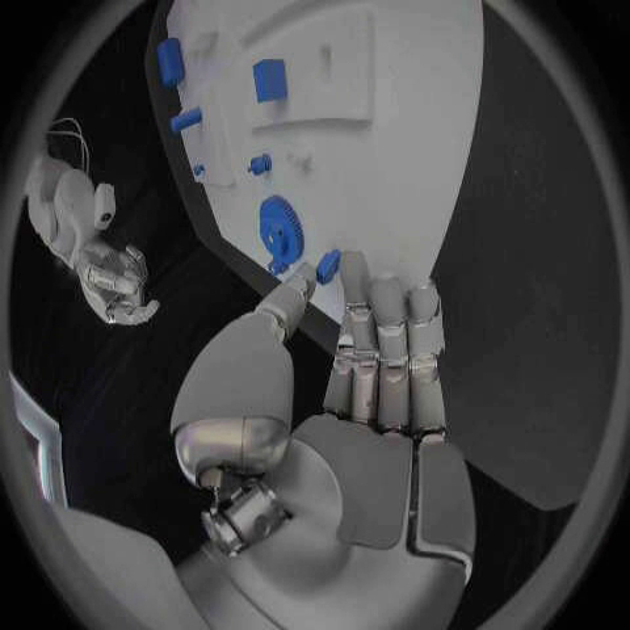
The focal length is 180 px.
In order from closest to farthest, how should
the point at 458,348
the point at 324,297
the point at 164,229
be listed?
the point at 458,348, the point at 324,297, the point at 164,229

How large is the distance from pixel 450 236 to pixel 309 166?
0.108 meters

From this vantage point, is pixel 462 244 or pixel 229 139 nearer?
pixel 462 244

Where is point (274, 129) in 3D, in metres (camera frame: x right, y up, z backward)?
(-0.035, 0.121, -0.113)

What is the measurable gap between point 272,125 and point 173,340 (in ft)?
2.810

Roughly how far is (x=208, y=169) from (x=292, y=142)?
0.575 ft

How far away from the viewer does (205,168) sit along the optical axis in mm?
197

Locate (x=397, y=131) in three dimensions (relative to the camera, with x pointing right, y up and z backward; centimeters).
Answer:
(4.2, 7.7, -7.0)

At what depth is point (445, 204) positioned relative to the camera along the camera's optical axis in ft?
0.251

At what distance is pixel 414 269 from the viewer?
0.114m

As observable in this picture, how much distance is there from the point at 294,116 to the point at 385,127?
0.062 metres

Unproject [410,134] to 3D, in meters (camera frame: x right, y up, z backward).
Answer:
(0.047, 0.074, -0.067)

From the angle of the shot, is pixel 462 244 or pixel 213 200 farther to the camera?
pixel 213 200

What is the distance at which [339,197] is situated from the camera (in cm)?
12.0

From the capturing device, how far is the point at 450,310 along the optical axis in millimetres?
119

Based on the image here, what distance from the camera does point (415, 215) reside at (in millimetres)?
93

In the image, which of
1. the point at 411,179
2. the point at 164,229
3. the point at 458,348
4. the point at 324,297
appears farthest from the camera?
the point at 164,229

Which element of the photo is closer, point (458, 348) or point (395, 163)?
point (395, 163)

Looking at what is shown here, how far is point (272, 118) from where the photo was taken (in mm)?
104

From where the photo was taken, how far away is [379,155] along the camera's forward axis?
8.4cm

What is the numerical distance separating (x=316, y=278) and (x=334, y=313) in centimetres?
7.9

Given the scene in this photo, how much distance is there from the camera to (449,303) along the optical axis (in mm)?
116

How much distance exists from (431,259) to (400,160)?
53mm
